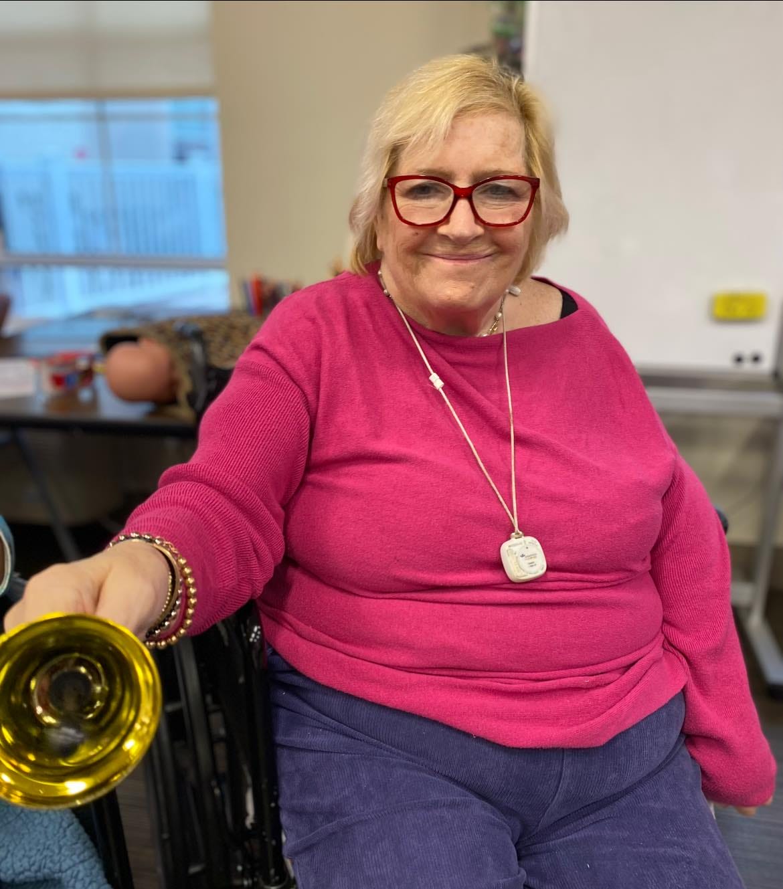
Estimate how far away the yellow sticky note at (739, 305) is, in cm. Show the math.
Edge pixels: (709, 306), (768, 306)
Real span ≈ 14.2 cm
Span in pixels = 768 − 709 = 59 px
Focal length ≈ 790 px
Distance = focal length × real span ÷ span in pixels = 790 × 14.2 ÷ 59 = 190.1 cm
